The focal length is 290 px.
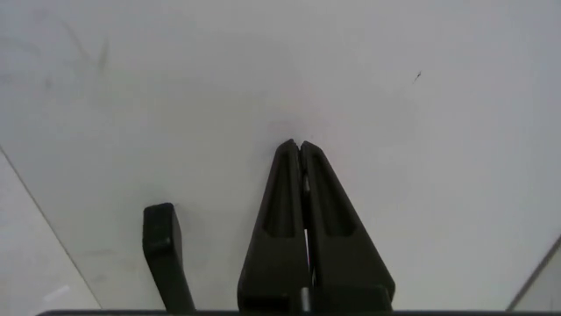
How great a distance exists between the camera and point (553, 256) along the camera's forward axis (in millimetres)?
295
